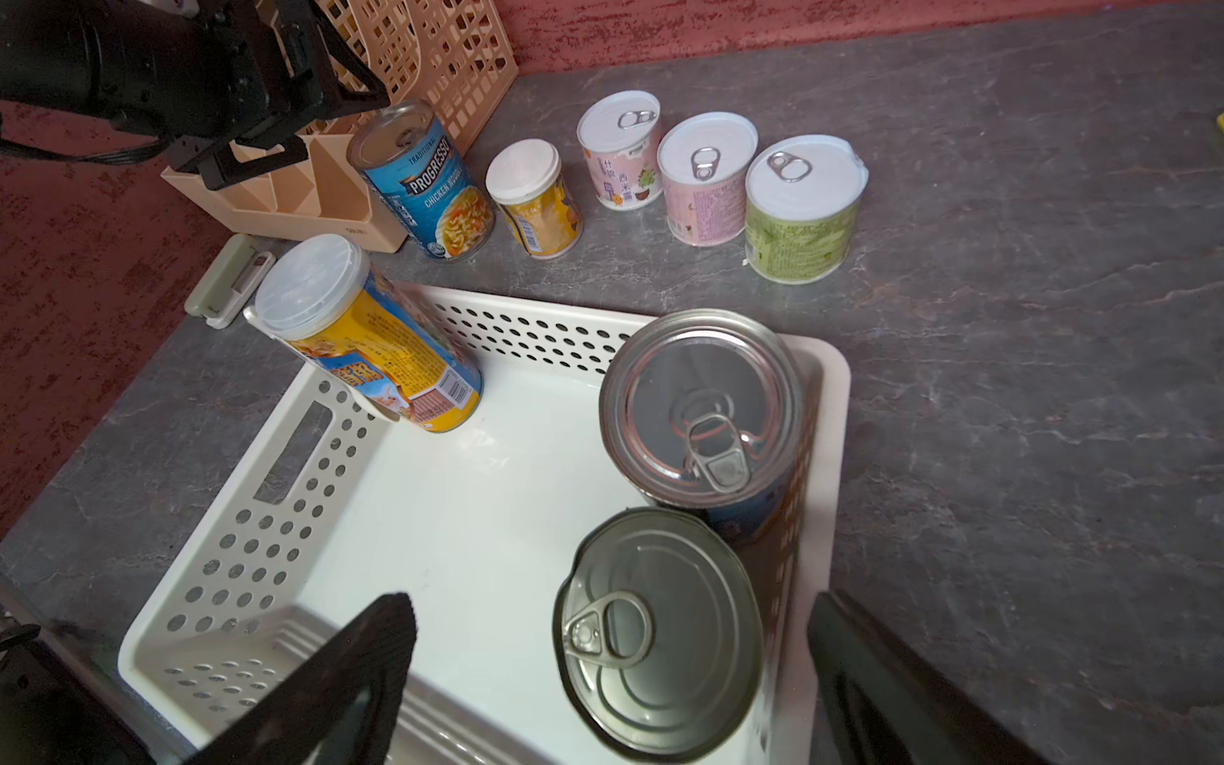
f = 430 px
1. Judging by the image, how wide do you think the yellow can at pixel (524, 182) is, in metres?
0.057 m
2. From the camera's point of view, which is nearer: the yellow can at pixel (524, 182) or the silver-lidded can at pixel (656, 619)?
the silver-lidded can
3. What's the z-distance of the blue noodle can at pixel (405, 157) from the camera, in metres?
0.358 m
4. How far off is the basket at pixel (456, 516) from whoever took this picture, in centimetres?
30.9 cm
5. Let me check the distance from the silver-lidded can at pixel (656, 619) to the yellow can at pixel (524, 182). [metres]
0.315 m
